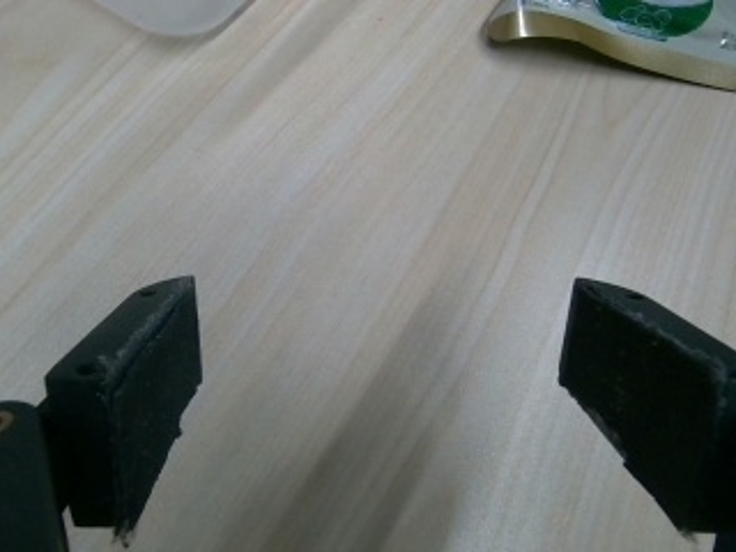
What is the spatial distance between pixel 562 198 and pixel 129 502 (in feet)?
0.504

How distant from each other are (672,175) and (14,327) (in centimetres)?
21.4

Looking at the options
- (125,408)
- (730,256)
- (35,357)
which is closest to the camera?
(125,408)

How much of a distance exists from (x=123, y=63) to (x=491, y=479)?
170mm

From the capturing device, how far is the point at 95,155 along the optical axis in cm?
14.6

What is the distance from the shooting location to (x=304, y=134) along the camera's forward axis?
0.532 feet

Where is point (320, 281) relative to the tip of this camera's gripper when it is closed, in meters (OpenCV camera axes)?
(-0.017, -0.006, 0.030)

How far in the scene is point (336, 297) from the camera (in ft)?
0.470

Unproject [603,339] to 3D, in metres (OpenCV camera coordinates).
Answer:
(0.037, 0.010, 0.080)

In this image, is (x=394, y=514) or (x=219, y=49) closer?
(x=394, y=514)

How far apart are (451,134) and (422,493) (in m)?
0.114

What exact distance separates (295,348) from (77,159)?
0.087 metres

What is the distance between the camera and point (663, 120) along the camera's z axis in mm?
193

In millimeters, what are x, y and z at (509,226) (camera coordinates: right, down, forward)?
(45, -16, 163)

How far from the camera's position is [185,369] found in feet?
0.295

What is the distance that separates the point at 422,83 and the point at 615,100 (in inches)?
2.95

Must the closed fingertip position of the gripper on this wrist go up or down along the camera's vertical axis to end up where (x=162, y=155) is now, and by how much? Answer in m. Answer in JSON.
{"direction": "up", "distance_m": 0.045}

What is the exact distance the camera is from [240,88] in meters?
0.164

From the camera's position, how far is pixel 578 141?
182mm

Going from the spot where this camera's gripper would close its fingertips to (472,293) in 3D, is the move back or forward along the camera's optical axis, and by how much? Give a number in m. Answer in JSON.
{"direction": "forward", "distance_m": 0.038}

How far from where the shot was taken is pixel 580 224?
168mm

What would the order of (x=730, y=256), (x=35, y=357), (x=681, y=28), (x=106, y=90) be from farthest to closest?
1. (x=681, y=28)
2. (x=730, y=256)
3. (x=106, y=90)
4. (x=35, y=357)

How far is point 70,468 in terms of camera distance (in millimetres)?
66

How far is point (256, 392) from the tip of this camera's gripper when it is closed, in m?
0.042

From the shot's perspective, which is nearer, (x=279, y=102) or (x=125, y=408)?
(x=125, y=408)

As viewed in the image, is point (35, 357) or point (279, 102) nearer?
point (35, 357)

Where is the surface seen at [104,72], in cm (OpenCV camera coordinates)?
(-8.6, -6.6, 15.7)
